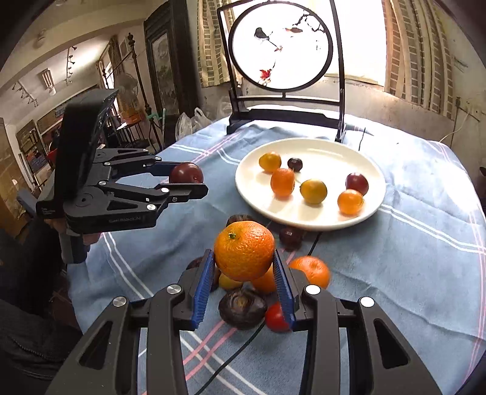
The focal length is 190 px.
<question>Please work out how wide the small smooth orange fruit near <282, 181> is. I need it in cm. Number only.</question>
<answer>3.6</answer>
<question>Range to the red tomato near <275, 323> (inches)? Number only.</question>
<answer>5.6</answer>
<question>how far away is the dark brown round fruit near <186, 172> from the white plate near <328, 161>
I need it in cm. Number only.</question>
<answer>28.7</answer>
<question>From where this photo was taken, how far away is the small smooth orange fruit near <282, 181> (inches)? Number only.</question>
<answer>10.4</answer>
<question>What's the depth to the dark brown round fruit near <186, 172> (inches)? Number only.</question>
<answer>7.3</answer>
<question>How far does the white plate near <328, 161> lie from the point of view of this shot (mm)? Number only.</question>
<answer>346</answer>
